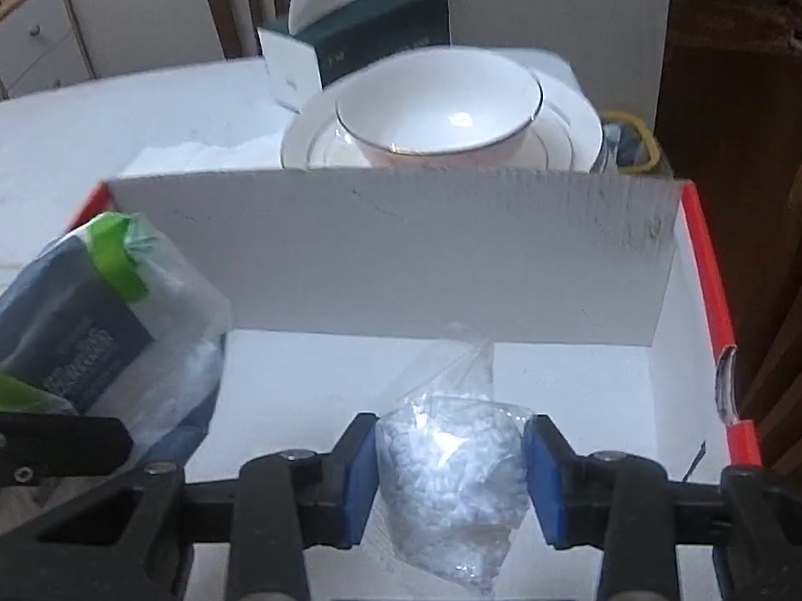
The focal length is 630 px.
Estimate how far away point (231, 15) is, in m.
1.153
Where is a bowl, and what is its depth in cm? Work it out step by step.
Location: (434, 105)
Endpoints: (335, 106), (541, 106)
Size in the image = 541 - 335 = 206 px
Actual size ≈ 11.6 cm
Depth = focal length · actual size / size in the image = 630 · 11.6 / 206 = 35.5 cm
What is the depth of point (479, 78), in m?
0.371
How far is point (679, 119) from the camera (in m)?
1.840
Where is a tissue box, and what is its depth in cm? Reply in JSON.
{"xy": [391, 20], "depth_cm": 48.5}
